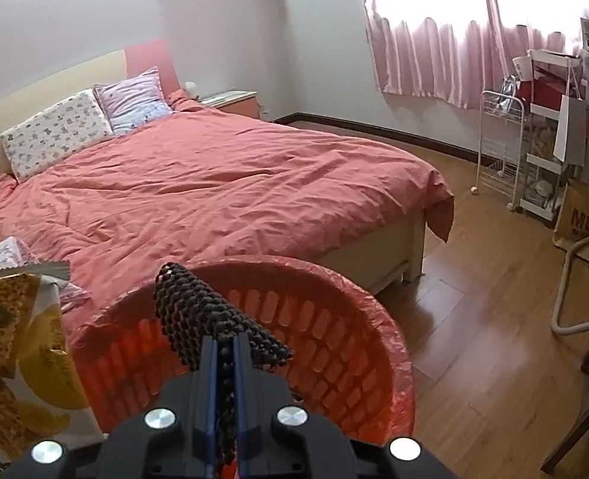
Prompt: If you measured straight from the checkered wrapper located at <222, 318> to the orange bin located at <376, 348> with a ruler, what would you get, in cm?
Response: 15.1 centimeters.

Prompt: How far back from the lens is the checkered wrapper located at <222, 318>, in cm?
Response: 13.5 centimeters.

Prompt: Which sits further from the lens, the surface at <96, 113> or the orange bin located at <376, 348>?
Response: The surface at <96, 113>.

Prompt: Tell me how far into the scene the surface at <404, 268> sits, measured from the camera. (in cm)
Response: 128.9 centimeters.

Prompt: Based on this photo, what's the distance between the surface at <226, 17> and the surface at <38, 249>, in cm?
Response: 247.8 centimeters.

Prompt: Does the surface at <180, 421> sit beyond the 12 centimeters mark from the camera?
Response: No.

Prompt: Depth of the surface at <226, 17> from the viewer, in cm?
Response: 255.1 centimeters.

